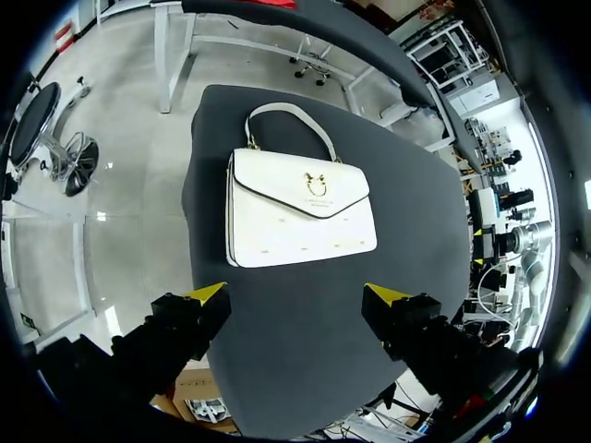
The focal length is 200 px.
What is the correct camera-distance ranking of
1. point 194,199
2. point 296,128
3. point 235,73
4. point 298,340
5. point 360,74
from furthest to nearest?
point 360,74, point 235,73, point 296,128, point 298,340, point 194,199

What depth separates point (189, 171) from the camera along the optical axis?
9.04 inches

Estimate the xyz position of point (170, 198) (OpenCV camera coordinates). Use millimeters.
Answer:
(-629, -103, 838)

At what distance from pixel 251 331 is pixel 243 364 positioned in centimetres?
5.6

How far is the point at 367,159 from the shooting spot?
1.247 ft

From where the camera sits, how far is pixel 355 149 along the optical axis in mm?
368

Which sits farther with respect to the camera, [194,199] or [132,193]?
[132,193]

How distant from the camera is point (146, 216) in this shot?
2.527 ft

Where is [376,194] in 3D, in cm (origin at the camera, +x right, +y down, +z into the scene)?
(16.5, -5.1, 37.4)

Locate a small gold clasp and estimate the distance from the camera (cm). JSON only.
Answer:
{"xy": [318, 189], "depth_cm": 22.5}

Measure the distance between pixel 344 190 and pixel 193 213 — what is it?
19.4 cm

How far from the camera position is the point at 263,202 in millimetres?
197

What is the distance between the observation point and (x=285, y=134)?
296mm

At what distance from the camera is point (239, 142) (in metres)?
0.259

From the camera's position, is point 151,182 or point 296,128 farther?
point 151,182

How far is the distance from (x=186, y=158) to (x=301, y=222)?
964 mm

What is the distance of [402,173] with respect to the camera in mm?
441

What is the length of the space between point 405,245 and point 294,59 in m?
1.783
